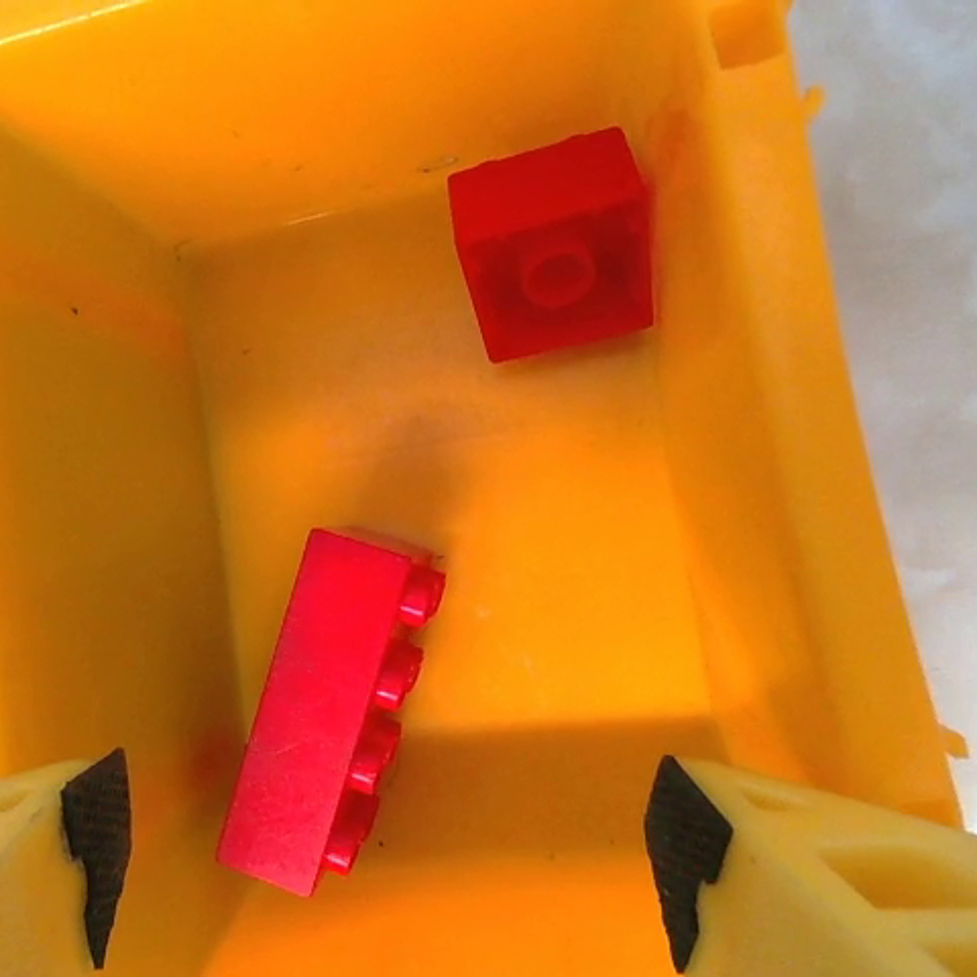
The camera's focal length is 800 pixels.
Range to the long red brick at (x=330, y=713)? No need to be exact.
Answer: 14cm
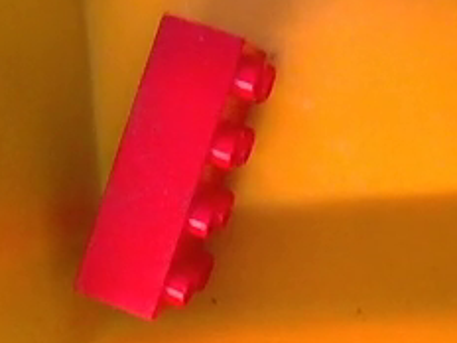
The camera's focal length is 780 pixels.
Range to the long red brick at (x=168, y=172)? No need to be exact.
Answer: 17cm
